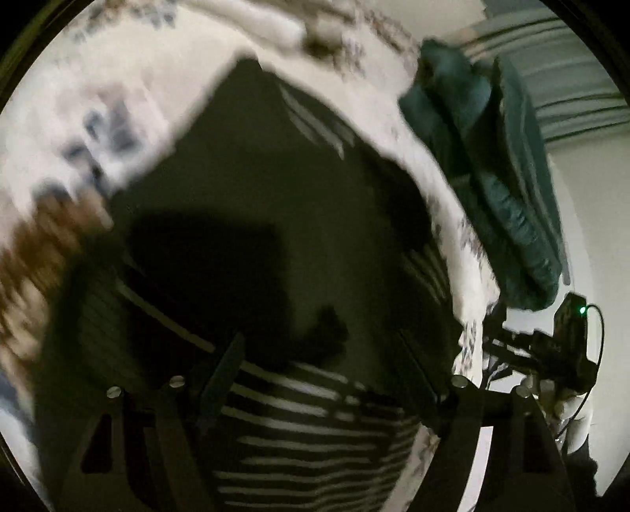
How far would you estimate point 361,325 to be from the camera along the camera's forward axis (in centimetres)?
22.5

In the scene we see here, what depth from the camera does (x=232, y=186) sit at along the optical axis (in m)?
0.164

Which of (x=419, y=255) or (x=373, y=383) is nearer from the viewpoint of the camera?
(x=373, y=383)

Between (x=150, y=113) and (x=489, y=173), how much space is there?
1.742ft

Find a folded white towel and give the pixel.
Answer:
(275, 23)

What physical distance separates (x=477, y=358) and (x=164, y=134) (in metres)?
0.705

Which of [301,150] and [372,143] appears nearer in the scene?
[301,150]

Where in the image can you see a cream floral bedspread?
(51, 91)

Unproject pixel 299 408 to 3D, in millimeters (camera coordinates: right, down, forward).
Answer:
(-15, 117, 169)

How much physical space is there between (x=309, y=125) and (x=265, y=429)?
0.276 m

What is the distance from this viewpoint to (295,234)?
192 mm

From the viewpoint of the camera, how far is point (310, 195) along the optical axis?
0.206 m

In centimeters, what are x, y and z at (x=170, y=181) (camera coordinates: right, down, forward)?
(-10.0, -5.5, 13.6)

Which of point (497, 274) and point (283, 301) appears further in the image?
point (497, 274)

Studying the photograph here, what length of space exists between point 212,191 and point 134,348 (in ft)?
0.388

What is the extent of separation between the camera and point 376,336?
235mm

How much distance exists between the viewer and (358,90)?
301 mm

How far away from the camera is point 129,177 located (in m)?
0.123

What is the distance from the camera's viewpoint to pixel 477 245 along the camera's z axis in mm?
512
